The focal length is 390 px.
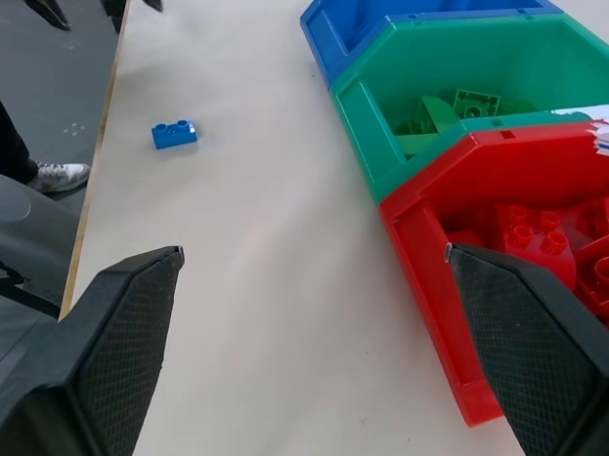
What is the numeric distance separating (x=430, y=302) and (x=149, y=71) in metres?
0.342

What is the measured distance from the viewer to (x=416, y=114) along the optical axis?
0.289 meters

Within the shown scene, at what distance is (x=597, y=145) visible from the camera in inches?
8.00

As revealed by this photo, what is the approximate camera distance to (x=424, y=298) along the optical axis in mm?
182

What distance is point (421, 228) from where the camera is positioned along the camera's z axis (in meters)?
0.196

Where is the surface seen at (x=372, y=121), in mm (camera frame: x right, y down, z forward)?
(44, -69, 251)

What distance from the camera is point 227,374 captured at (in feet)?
0.649

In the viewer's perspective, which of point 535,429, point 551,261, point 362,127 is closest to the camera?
point 535,429

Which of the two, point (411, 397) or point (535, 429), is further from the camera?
point (411, 397)

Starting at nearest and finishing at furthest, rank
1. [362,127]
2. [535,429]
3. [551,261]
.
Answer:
[535,429], [551,261], [362,127]

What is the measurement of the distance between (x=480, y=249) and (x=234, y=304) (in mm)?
157

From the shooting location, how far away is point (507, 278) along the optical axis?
76 millimetres

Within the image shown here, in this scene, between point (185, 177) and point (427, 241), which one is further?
point (185, 177)

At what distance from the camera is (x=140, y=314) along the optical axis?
0.073 meters

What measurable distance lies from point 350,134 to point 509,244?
0.408 ft

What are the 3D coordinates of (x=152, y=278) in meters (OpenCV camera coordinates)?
(-0.032, 0.011, 0.080)

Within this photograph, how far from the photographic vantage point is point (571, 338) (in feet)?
0.200

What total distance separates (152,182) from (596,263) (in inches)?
10.82

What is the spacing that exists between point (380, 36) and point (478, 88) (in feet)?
0.319

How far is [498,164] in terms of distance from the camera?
0.195 meters

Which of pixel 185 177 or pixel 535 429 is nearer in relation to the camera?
pixel 535 429

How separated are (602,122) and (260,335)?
21.5 cm

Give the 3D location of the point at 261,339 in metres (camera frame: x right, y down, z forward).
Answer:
(-0.023, 0.060, 0.210)
